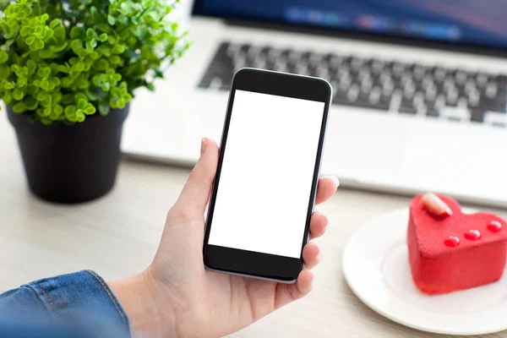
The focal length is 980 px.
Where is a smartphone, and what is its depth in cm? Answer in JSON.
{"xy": [267, 175], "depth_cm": 67.5}
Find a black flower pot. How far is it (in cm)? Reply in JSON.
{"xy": [70, 155], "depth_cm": 75.1}
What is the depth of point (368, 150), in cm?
84.4
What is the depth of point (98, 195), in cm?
78.8
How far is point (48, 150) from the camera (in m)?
0.747
